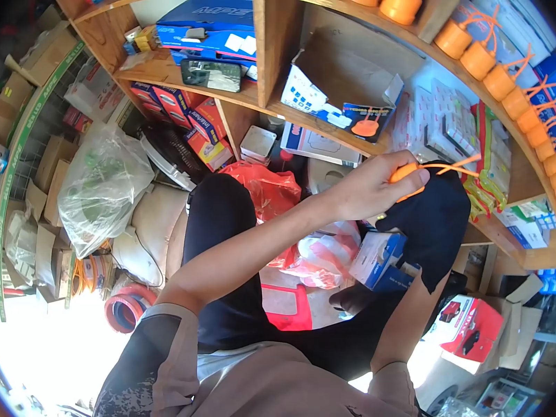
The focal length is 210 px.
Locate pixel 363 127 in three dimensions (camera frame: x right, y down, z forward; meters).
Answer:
(0.170, -0.162, 0.380)

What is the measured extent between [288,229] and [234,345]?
12.24 inches

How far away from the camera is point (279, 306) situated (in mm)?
1008

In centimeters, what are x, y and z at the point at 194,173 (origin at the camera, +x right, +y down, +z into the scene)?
(-33.6, -14.3, 80.9)

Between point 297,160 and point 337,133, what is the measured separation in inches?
12.02

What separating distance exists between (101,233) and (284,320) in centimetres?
76.1

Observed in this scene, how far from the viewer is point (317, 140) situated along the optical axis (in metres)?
0.585

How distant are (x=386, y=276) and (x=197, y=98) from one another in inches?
34.77

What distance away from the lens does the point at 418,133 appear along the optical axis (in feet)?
1.105

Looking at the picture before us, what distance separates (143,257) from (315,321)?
0.898m

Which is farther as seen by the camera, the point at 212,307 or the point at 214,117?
the point at 214,117

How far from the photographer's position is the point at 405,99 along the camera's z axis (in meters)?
0.385

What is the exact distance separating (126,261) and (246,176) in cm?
77.9

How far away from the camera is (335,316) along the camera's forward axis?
3.211 ft

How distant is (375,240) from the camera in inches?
27.71

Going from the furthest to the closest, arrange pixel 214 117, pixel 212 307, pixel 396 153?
pixel 214 117, pixel 212 307, pixel 396 153

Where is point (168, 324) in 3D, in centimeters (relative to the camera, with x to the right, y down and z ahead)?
(-12.7, 13.4, 19.8)

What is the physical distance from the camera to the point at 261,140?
0.827 meters

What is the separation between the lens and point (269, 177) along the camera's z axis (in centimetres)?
65.1

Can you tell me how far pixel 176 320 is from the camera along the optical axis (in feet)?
0.678

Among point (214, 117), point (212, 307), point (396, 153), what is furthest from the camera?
point (214, 117)
